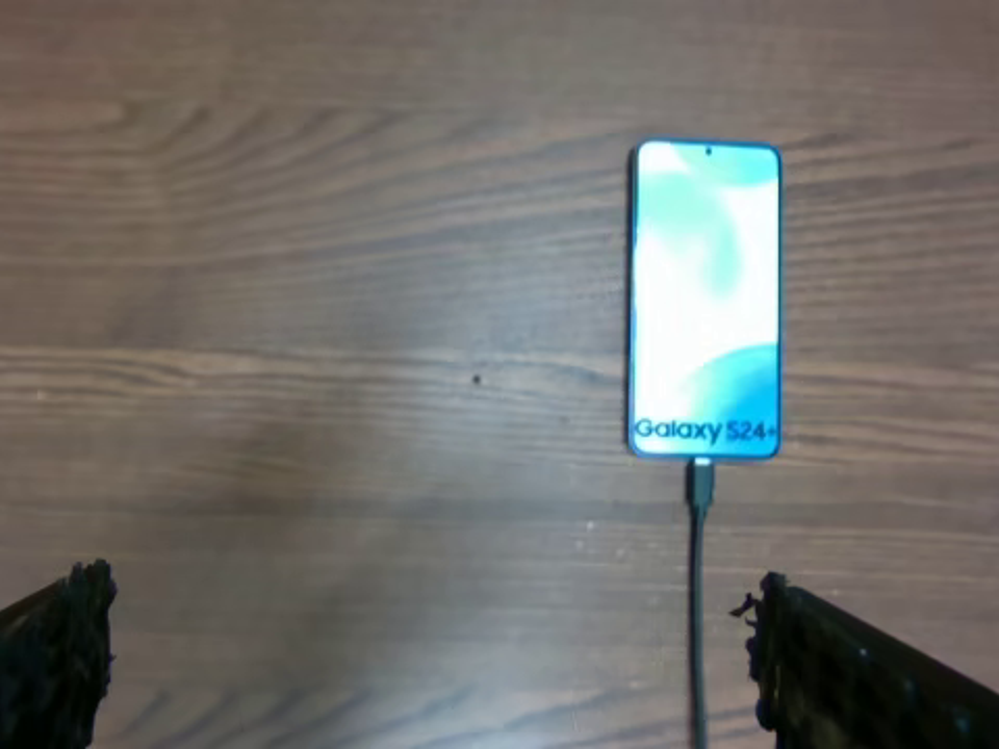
Figure out the length of the phone at pixel x=708, y=207.
Answer: 6.1 in
Jaw opening for the phone at pixel x=708, y=207?
Answer: 2.9 in
What's the range from the camera to the phone at pixel x=708, y=207?
Answer: 13.1 in
